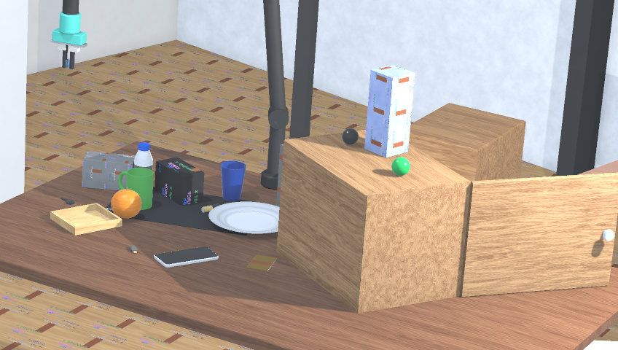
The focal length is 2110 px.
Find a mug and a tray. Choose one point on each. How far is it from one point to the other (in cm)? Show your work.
Mug: at (139, 184), depth ≈ 526.0 cm
Tray: at (86, 219), depth ≈ 519.9 cm
Offset in the image plane ≈ 15.1 cm
Depth offset = 526.0 - 519.9 = 6.1 cm
Distance = √(offset in the image plane² + depth offset²) = √(15.1² + 6.1²) = 16.3 cm
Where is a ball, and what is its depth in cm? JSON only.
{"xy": [400, 166], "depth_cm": 479.3}
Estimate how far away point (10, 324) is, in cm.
664.6
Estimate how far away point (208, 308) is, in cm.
475.1
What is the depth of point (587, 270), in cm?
499.1
